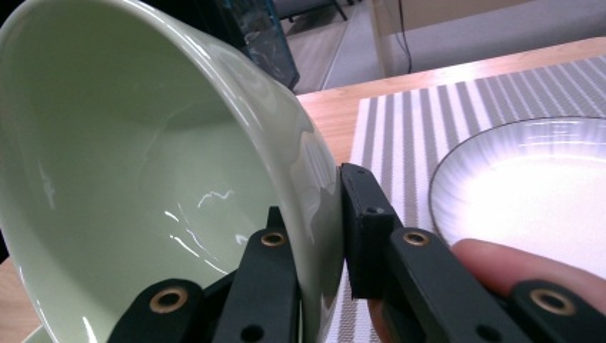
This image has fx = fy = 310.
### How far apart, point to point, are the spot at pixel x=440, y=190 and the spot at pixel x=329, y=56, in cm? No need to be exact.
Best guess: 231 centimetres.

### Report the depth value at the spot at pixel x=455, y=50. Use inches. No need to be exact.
I'd say 73 inches.

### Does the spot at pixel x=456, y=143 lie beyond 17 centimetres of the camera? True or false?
true

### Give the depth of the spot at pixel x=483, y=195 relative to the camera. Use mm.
Approximately 257 millimetres.

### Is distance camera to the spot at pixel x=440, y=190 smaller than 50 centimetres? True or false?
true

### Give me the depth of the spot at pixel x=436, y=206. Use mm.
I'd estimate 239 millimetres.

